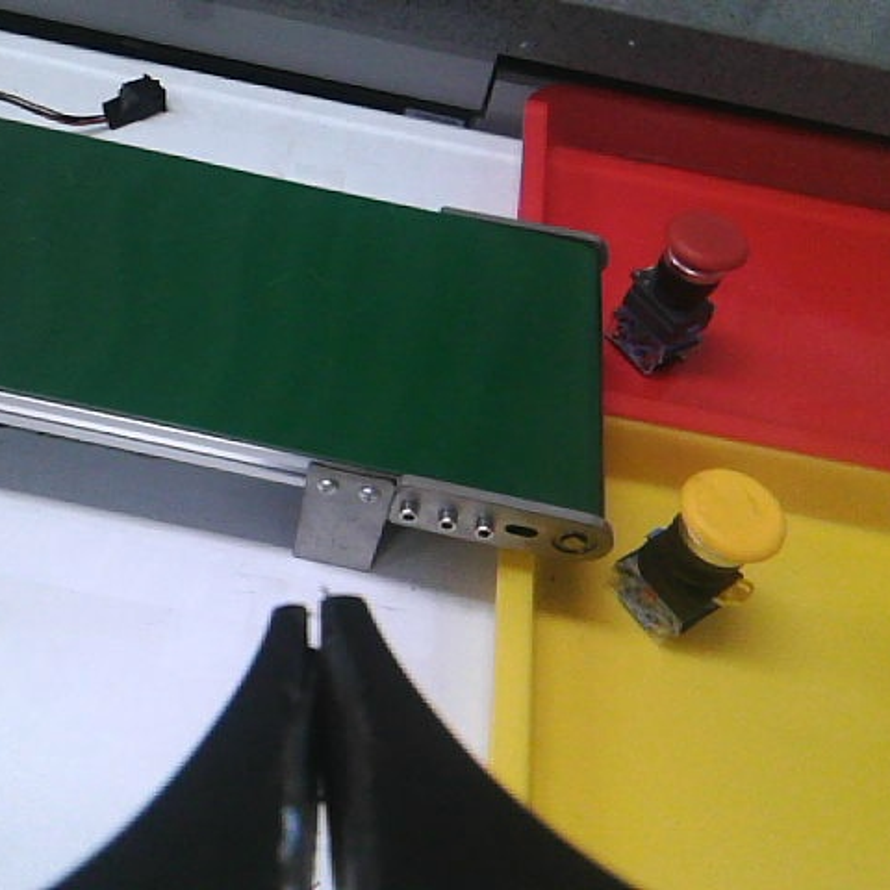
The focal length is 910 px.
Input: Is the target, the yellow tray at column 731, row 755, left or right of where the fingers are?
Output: right
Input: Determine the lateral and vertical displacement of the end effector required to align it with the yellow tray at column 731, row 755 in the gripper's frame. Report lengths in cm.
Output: right 15.6 centimeters, down 17.2 centimeters
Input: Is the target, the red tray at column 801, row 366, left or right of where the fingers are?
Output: right
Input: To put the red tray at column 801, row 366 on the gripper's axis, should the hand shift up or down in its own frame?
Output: down
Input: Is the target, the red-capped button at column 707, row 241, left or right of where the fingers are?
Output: right
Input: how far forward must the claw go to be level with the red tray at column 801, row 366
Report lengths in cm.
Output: about 36.3 centimeters
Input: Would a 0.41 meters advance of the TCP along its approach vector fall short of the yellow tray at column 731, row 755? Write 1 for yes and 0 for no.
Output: 0
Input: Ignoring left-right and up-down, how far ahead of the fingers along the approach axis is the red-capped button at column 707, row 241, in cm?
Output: about 32.0 centimeters
